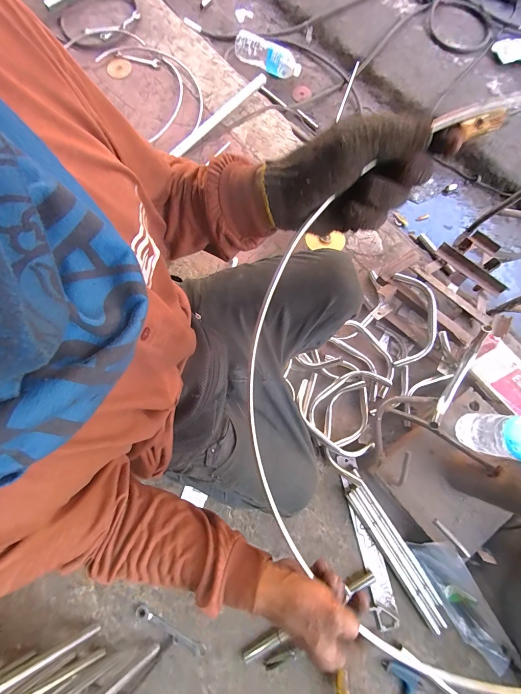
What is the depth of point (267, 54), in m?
1.077
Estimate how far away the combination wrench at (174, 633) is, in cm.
63.6
